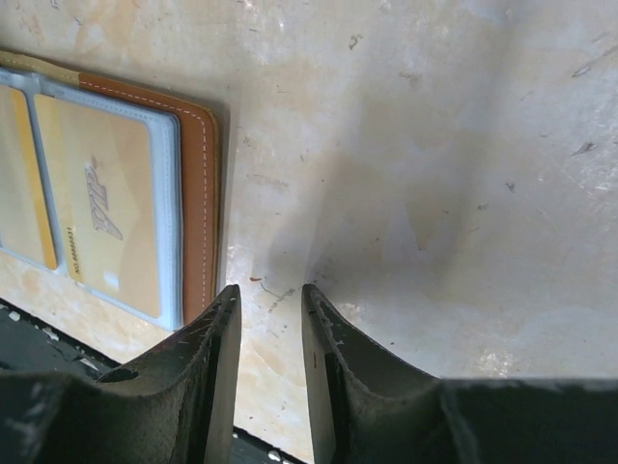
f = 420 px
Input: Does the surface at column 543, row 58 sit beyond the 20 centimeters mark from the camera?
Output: No.
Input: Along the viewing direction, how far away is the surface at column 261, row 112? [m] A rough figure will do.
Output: 0.13 meters.
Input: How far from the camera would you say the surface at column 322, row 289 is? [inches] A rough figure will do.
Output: 6 inches.
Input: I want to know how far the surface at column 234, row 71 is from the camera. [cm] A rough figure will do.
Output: 12 centimeters.
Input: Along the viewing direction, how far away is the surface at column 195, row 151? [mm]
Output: 135 millimeters.
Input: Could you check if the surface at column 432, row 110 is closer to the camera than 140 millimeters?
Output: Yes.
